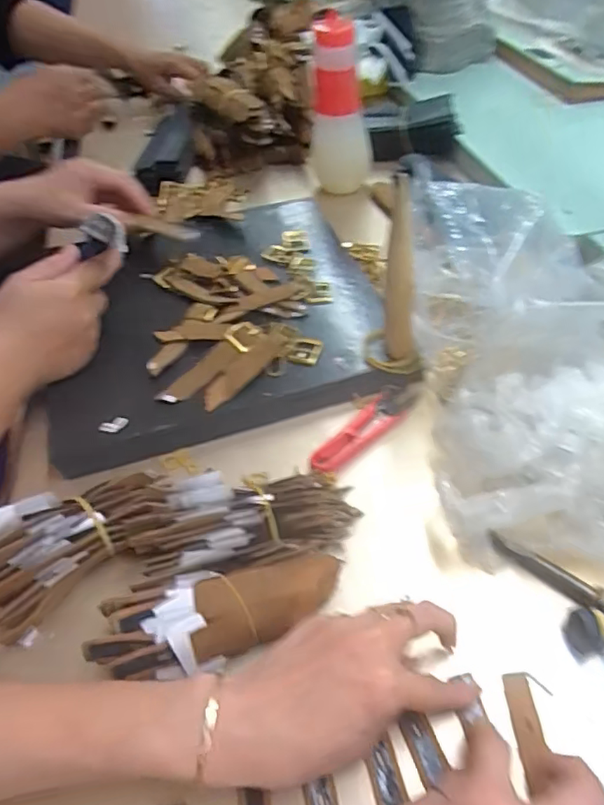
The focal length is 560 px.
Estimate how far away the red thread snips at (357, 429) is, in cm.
45.2
